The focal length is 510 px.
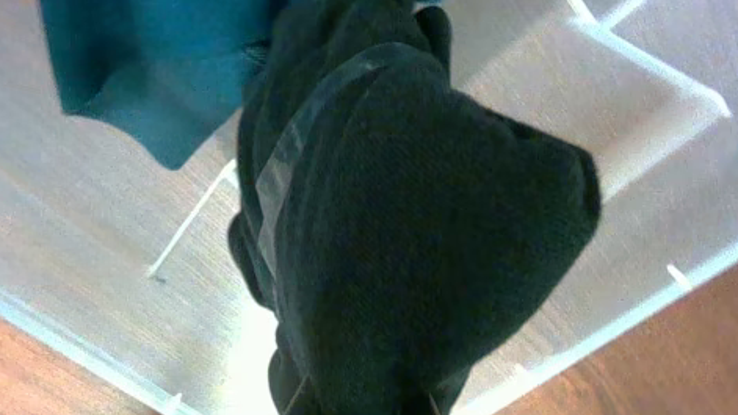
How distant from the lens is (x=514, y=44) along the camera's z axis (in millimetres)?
243

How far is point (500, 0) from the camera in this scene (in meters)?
0.23

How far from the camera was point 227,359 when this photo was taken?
31.5cm

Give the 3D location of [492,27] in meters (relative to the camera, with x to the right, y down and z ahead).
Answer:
(0.056, -0.082, 0.237)

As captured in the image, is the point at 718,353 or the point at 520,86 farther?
the point at 718,353

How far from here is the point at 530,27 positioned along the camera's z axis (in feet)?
0.79

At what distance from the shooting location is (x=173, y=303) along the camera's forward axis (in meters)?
0.29

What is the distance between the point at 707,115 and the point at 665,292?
112 mm

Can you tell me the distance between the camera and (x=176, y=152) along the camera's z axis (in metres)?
0.21

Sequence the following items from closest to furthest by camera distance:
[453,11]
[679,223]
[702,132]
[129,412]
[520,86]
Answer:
1. [453,11]
2. [520,86]
3. [702,132]
4. [679,223]
5. [129,412]

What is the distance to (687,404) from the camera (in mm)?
369

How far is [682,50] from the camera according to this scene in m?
0.25

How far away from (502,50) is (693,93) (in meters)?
0.10

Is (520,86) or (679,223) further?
(679,223)

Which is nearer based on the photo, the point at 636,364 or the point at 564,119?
the point at 564,119

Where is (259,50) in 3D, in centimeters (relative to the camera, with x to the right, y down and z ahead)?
(-3.9, -5.5, 17.7)

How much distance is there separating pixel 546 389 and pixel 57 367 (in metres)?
0.32

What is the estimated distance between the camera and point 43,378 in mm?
310

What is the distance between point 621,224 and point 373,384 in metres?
0.26

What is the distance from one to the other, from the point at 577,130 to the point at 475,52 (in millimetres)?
70

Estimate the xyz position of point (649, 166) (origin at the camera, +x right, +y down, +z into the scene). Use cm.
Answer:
(14.9, -2.2, 28.0)

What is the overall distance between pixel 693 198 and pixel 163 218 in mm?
292

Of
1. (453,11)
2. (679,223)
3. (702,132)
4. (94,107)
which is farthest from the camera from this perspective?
(679,223)
